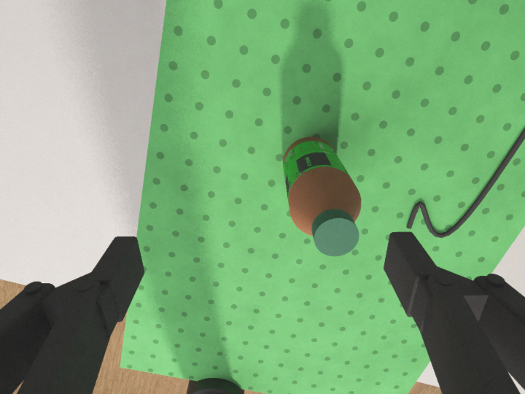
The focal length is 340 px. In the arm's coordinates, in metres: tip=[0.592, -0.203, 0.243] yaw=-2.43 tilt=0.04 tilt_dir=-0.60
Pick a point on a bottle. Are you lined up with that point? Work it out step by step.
Bottle: at (321, 195)
Spot straight below the gripper: (263, 119)
Offset right in the picture ≈ 0.042 m
Offset up in the picture ≈ -0.028 m
Picture right, in the arm's axes = (cos(yaw), sin(yaw)) = (cos(-2.43), sin(-2.43)) = (-0.757, -0.653)
Picture up, in the arm's axes = (-sin(yaw), cos(yaw)) = (0.653, -0.757)
Move = offset right × picture right + offset up × picture up = 0.042 × (-0.757, -0.653) + (-0.028) × (0.653, -0.757) = (-0.050, -0.006) m
New position = tip + move = (0.592, -0.203) + (-0.050, -0.006) = (0.542, -0.209) m
Length of the move = √((-0.050)² + (-0.006)²) = 0.050 m
Lined up (within 0.02 m)? 0.050 ≥ 0.02, so no
